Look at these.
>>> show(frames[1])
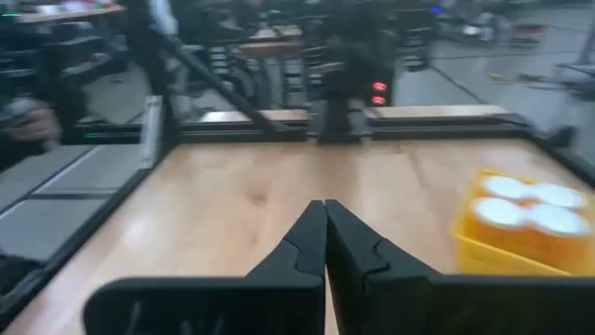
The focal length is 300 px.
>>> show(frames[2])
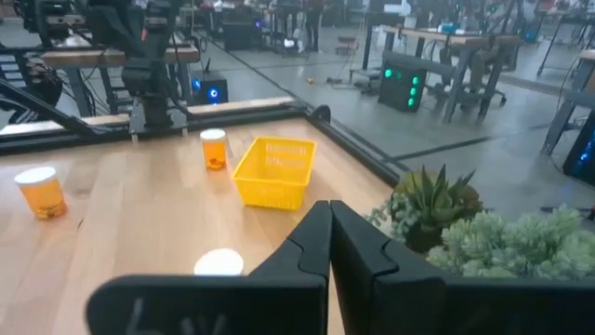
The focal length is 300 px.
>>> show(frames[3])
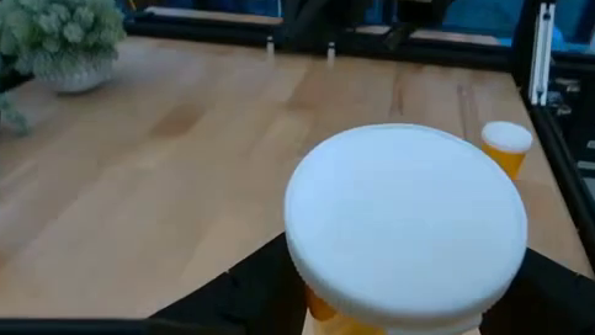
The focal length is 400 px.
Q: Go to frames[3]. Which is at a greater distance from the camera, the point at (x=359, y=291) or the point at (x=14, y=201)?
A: I think the point at (x=14, y=201).
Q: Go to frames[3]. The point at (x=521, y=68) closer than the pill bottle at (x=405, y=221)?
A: nope
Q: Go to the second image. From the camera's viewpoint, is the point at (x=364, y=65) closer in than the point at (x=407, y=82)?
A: nope
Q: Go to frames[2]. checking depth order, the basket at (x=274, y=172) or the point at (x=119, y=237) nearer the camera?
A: Looks like the point at (x=119, y=237).
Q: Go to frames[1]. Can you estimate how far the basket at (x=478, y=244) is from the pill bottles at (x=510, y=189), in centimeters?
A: My estimate is 9.9 cm.
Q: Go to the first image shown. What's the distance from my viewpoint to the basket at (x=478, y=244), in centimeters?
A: Roughly 28.5 cm from the viewpoint.
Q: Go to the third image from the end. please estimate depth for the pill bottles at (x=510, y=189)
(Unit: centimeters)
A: Estimated at 33.7 cm.
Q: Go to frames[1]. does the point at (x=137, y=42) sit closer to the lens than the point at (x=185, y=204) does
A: nope
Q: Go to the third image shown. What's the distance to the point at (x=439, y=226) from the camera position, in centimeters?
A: 6.9 cm.
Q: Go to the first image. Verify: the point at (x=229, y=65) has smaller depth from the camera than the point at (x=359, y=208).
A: nope
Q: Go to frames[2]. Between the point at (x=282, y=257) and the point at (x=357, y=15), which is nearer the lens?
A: The point at (x=282, y=257), it seems.
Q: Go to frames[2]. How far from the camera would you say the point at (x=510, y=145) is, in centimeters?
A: It's 291.6 cm away.
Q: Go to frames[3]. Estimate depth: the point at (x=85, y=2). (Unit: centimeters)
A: It's roughly 51.3 cm from the lens.
